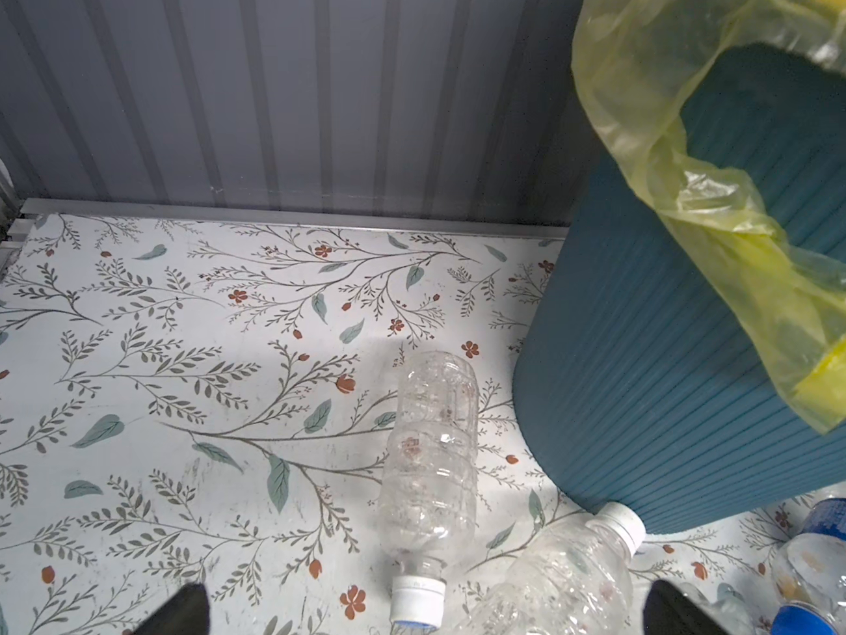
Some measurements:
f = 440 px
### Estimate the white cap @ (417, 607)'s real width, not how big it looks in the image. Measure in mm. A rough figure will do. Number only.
30

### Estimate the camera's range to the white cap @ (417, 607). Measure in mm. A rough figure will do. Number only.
242

